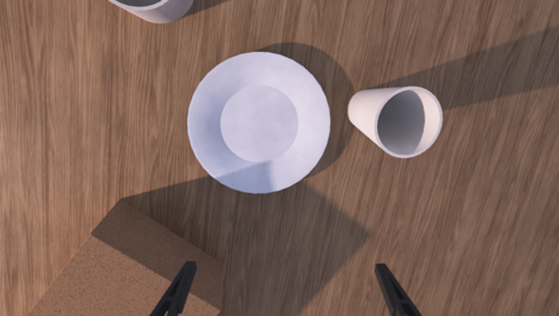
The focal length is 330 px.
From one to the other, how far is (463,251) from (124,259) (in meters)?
0.480

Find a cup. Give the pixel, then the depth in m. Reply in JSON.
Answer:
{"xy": [397, 118], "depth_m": 0.402}

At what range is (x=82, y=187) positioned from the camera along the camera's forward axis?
0.414 meters

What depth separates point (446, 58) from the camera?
434 mm

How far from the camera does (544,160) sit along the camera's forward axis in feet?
1.624

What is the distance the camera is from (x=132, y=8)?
288 mm

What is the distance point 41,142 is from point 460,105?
0.531 meters

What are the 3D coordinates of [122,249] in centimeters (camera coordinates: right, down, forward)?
(-16.4, 9.5, 34.9)

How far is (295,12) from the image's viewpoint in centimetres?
39.4

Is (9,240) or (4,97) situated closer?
(4,97)

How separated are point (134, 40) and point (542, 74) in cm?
53.0

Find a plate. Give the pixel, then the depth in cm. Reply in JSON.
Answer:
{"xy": [258, 122], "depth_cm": 41.9}

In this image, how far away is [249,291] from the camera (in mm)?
486

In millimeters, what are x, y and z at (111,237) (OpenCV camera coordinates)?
(-177, 84, 352)

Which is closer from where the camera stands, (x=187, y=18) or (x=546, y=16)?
(x=187, y=18)

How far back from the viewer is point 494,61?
443 mm

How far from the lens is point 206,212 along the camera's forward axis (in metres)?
0.445

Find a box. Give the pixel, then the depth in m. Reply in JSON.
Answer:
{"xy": [130, 271], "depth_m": 0.352}

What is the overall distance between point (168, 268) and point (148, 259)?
0.025 meters
